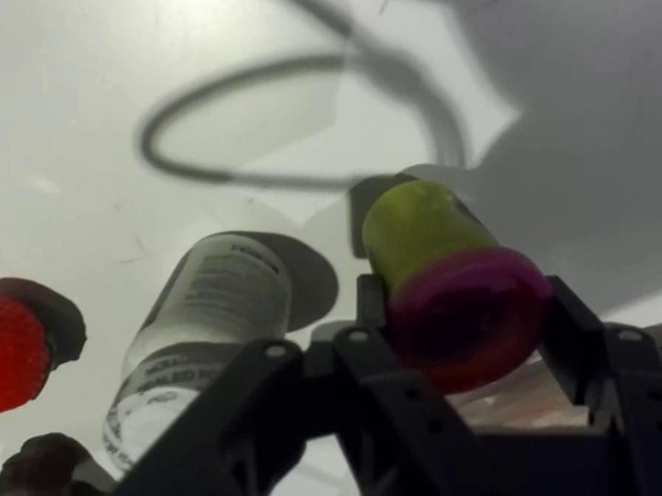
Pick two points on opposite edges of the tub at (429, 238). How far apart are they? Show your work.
Actual span ≈ 7.0 cm
Opposite edges: (364, 220), (524, 360)
Span in the image = sqrt((524 - 364)^2 + (360 - 220)^2) = 213 px
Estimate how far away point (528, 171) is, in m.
0.201
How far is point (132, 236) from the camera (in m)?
0.210
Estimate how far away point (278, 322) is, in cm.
19.0
